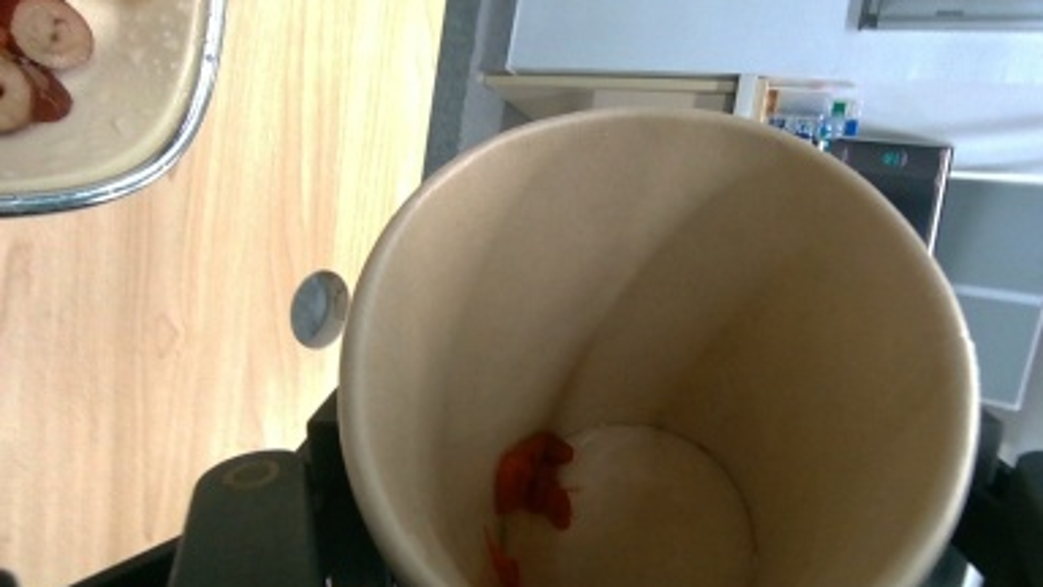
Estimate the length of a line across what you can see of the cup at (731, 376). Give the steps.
Real size ≈ 7.4 cm
Opposite edges: (340, 376), (976, 376)
Size in the image = 976 − 340 = 636 px
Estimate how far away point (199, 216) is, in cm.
28.2
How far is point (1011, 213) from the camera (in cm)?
171.7
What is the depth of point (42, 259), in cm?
22.6
